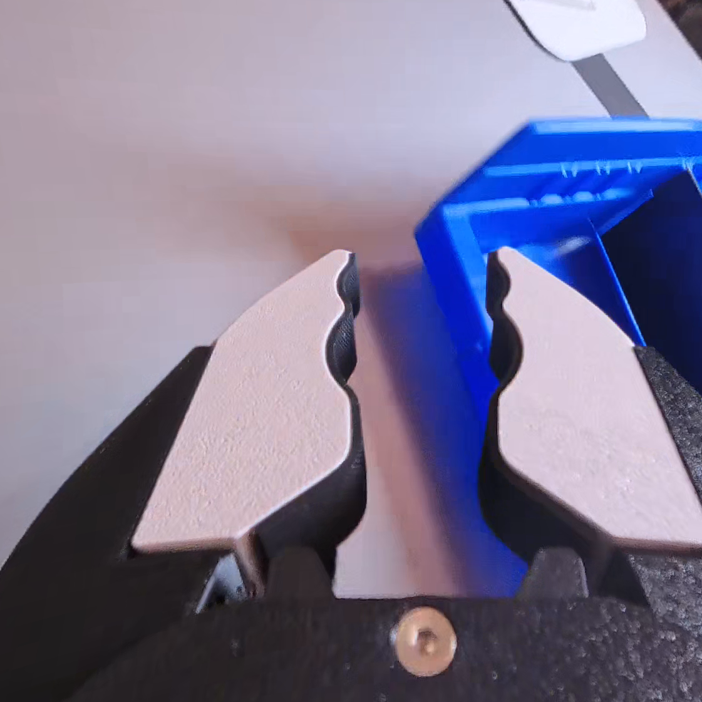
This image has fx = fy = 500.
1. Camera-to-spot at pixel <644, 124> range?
About 7.4in
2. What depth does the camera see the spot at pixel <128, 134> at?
About 9.0in
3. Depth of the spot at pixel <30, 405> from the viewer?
About 7.8in
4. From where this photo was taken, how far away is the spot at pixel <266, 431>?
About 3.2in
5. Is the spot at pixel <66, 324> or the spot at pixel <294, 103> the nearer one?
The spot at pixel <66, 324>
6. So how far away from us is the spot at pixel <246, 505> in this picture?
About 2.8in
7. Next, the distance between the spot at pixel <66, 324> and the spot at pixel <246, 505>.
About 6.5in
